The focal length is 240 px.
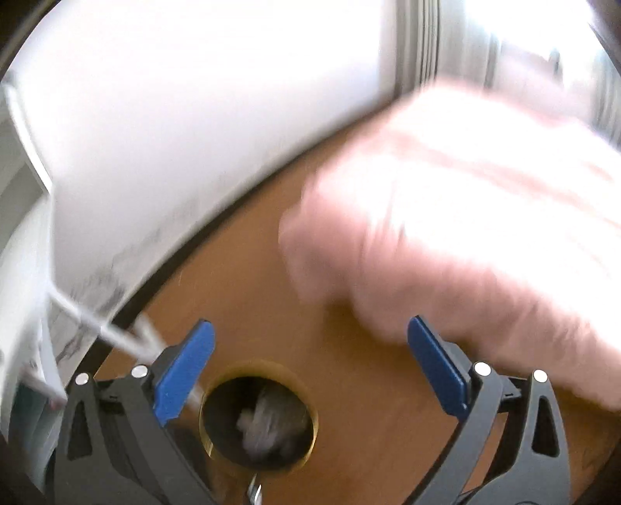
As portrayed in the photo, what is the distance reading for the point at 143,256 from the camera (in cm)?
80.5

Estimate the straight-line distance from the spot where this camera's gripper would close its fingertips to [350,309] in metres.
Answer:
0.663

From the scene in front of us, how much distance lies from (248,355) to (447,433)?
676mm

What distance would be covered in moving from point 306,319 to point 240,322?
240 millimetres

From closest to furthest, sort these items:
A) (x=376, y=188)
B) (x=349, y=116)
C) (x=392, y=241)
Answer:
(x=392, y=241) < (x=376, y=188) < (x=349, y=116)

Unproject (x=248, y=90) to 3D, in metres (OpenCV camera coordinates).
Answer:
(-0.265, -0.704, 0.816)

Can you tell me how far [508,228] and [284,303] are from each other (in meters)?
0.707

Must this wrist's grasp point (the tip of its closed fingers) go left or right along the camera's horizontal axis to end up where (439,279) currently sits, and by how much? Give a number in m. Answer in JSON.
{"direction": "right", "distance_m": 0.208}

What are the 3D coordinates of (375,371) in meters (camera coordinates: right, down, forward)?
(0.190, 0.340, 0.630)

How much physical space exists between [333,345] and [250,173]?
2.820 ft

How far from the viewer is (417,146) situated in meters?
0.578

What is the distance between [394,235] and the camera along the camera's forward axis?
1.299 feet

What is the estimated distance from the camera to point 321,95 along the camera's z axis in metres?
1.174

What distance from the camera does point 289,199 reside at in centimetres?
115.8

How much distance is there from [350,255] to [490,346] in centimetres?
36.1

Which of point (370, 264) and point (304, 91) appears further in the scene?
point (304, 91)

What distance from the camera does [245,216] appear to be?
1.126m

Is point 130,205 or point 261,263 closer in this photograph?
point 130,205

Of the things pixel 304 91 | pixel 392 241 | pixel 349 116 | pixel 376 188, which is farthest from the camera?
pixel 349 116

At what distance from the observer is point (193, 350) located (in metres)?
0.094

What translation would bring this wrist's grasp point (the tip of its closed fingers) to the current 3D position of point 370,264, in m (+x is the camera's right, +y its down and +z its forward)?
(0.103, -0.022, 0.282)

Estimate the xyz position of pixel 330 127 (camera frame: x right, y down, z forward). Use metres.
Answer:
(0.122, -0.833, 1.395)

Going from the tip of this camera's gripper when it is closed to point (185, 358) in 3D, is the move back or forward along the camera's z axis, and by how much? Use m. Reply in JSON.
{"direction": "back", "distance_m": 0.044}

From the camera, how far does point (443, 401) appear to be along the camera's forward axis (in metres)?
0.072

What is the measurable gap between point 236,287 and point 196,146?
0.576m

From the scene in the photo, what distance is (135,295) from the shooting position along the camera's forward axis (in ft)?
2.724
